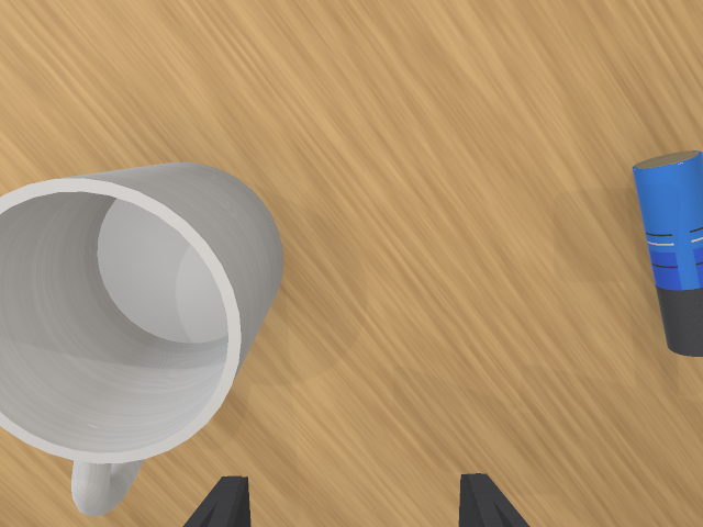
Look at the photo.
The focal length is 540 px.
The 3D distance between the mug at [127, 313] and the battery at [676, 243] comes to 7.7 inches.
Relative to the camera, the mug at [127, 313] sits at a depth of 8.1 inches.
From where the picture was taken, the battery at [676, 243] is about 7.2 inches away.
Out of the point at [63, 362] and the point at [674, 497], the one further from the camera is the point at [674, 497].
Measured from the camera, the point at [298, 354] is 8.4 inches away.
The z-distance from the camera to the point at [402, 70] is 7.4 inches.
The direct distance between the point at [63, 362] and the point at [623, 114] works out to 7.9 inches.
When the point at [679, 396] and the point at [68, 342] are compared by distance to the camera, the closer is the point at [68, 342].
